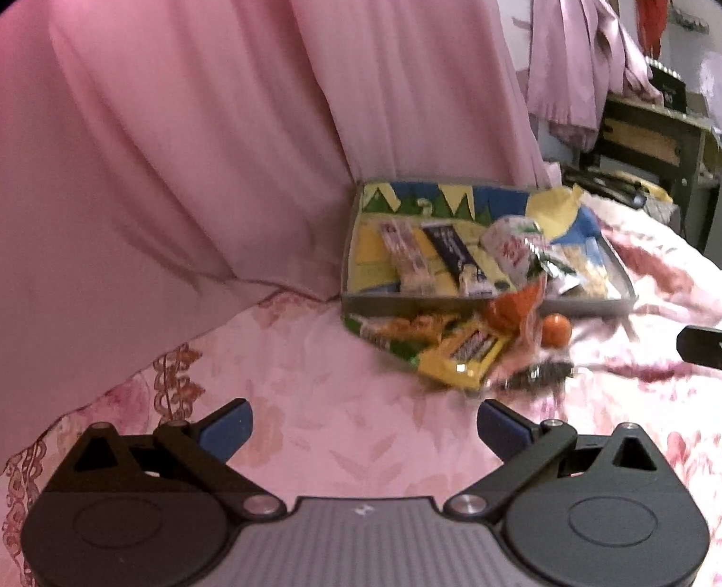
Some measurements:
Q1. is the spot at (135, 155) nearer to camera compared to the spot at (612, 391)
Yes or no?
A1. No.

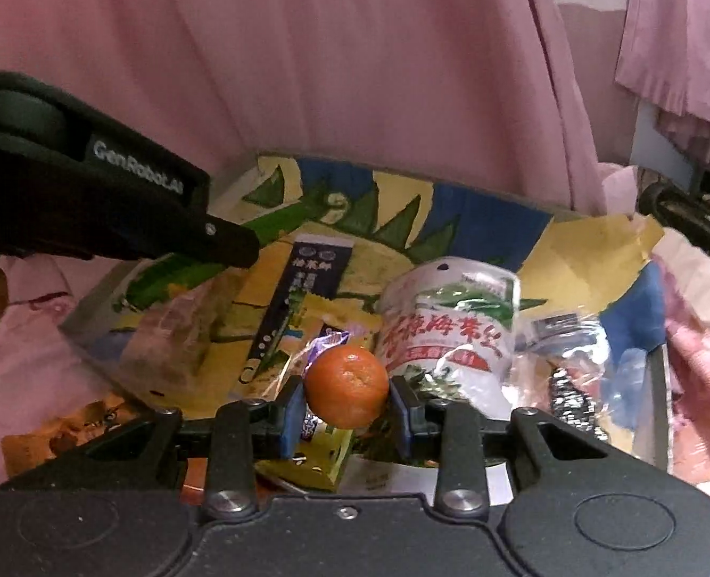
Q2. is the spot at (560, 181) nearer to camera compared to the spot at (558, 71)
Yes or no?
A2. No.

